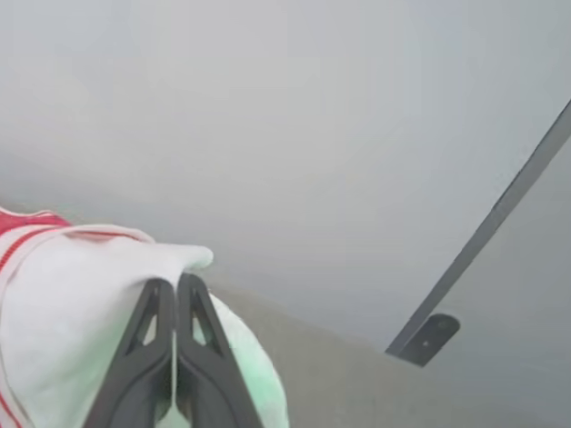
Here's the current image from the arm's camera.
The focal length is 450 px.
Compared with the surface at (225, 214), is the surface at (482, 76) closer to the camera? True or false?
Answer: true
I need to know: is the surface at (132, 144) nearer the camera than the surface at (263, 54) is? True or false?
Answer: false
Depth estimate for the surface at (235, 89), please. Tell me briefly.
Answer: 55.4 cm, roughly.
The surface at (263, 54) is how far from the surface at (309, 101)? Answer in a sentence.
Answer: It's about 7.7 cm.
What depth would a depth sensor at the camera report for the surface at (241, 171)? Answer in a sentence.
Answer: That's 62.4 cm.
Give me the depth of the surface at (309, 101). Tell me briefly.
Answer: Somewhere near 54.8 cm.
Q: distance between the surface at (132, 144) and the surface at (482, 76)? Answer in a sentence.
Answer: It comes to 42.6 cm.
